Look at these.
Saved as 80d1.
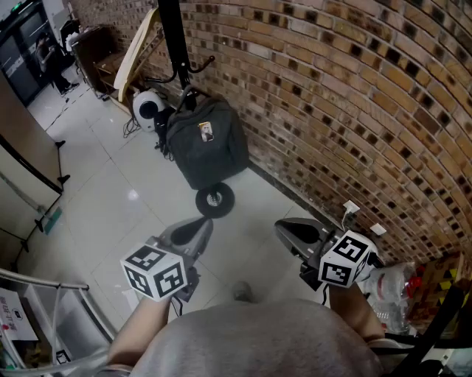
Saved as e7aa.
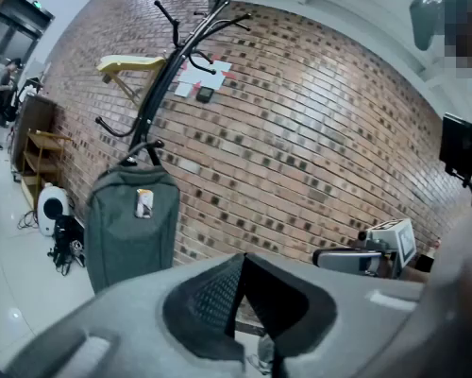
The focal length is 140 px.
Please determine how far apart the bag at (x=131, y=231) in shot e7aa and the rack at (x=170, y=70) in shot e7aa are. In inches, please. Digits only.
19.3
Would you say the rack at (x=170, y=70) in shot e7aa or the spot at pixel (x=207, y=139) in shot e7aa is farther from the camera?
spot at pixel (x=207, y=139) in shot e7aa
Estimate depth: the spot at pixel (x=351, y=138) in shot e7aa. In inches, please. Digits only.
26.9
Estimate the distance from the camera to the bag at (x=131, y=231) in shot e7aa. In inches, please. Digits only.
12.4
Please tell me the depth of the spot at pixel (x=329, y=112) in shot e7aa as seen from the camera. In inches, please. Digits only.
27.0
